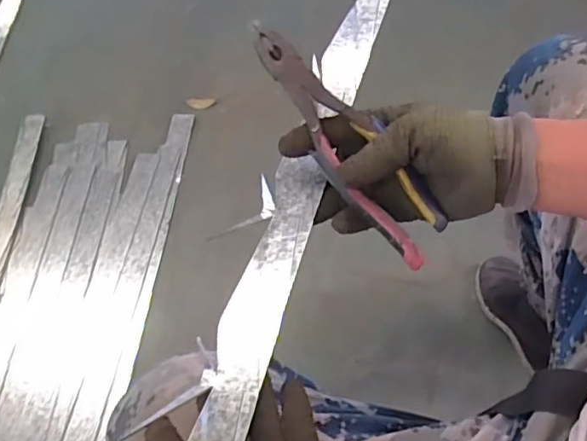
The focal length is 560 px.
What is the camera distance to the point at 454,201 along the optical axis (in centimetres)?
41.1

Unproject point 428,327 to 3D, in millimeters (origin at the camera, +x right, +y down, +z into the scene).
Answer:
(232, 182, 946)

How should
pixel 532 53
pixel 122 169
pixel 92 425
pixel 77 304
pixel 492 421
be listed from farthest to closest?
pixel 122 169
pixel 77 304
pixel 92 425
pixel 532 53
pixel 492 421

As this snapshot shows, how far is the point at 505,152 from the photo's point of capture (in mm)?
389

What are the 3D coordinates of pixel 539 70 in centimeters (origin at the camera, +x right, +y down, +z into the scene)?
(24.8, -15.2, 54.1)

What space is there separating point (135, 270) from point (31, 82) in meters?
0.50

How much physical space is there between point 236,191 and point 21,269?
0.40 m

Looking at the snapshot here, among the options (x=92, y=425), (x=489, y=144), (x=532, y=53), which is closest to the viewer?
(x=489, y=144)

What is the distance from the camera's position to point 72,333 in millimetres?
996

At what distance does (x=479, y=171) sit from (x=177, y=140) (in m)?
0.88

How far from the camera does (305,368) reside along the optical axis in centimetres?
92.8

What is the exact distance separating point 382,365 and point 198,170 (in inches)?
21.05

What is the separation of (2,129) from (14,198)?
0.539 ft

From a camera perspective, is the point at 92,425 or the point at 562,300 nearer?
the point at 562,300

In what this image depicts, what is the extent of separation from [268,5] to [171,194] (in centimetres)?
68.8

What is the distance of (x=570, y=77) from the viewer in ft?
1.69

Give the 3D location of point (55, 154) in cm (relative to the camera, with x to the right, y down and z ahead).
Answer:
(-46.5, -13.1, 118.7)

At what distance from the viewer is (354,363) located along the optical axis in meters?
0.93

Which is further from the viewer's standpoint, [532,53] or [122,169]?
[122,169]

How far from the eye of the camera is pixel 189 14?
161.0cm

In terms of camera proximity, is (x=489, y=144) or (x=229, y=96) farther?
(x=229, y=96)

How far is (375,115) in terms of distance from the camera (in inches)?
16.79

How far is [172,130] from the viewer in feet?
3.91
